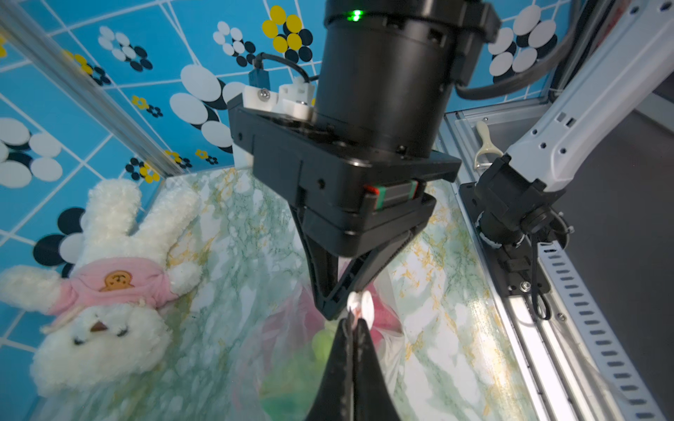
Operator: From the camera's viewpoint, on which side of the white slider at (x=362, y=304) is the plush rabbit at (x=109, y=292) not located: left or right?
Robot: right
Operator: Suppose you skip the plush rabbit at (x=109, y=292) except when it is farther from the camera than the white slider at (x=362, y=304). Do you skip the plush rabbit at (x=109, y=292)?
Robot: no
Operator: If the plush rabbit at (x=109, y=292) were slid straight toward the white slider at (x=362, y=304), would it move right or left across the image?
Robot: right
